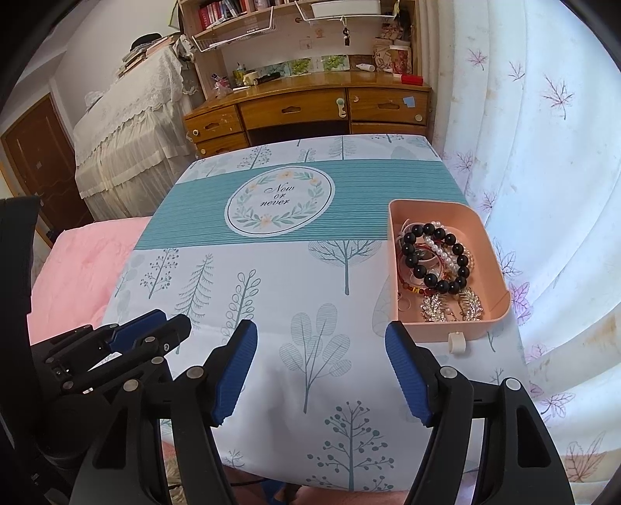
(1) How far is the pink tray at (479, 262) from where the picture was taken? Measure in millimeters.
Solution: 261 millimeters
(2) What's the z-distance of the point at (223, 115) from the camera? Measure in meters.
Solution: 0.904 meters
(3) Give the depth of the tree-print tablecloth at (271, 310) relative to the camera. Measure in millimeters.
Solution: 275 millimeters
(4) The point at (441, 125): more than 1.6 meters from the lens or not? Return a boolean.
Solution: false
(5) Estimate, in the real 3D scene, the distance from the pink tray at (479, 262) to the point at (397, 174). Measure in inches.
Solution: 9.1 inches
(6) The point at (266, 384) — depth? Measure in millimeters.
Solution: 223 millimeters
